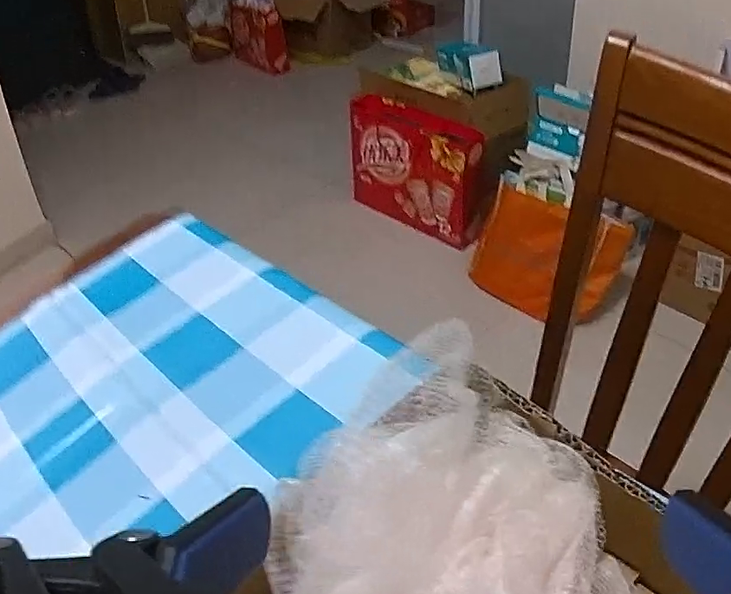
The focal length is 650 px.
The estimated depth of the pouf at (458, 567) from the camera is 7.1 inches.
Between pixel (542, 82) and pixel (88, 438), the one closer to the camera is pixel (88, 438).
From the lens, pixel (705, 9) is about 50.1 inches away.
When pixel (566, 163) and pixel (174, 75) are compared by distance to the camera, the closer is pixel (566, 163).
